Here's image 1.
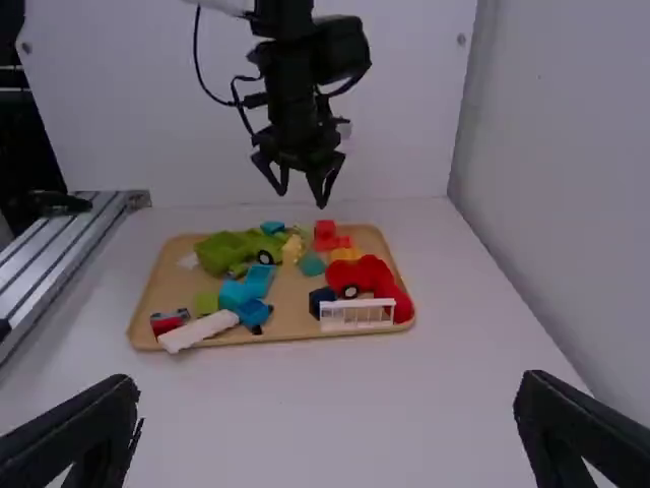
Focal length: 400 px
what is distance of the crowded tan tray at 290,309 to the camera ~55.5 centimeters
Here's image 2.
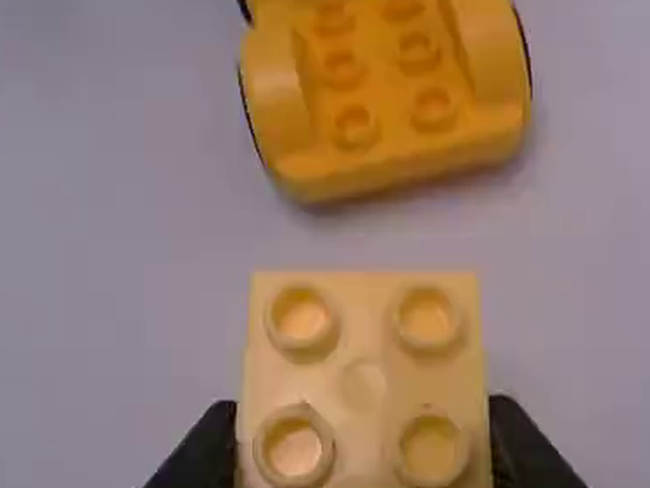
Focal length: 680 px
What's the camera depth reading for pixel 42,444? ~14.4 centimeters
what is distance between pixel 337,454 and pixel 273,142 ~6.9 centimeters
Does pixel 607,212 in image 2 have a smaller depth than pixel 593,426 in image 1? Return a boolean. false
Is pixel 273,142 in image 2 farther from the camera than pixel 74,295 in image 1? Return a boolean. false
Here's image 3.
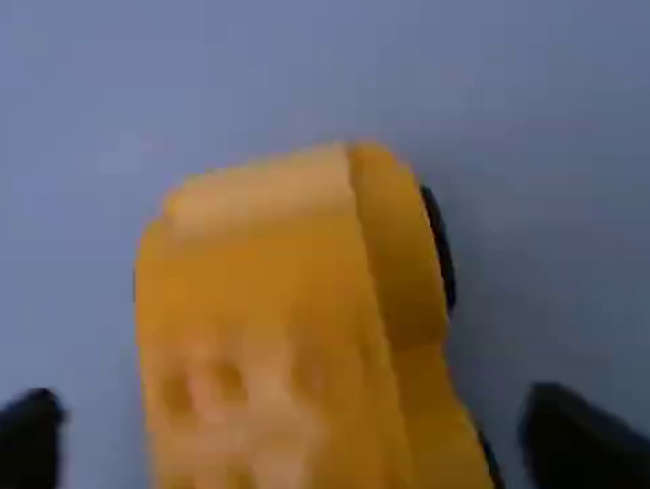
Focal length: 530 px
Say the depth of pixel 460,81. ~13.9 centimeters
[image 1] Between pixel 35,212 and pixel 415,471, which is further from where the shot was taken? pixel 35,212
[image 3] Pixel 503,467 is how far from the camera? ~12.3 centimeters
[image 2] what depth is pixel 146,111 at ~18.1 centimeters
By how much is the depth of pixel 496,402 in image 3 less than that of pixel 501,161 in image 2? 2.4 centimeters
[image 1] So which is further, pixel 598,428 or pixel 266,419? pixel 266,419
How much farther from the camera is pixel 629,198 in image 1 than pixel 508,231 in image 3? 28.1 centimeters
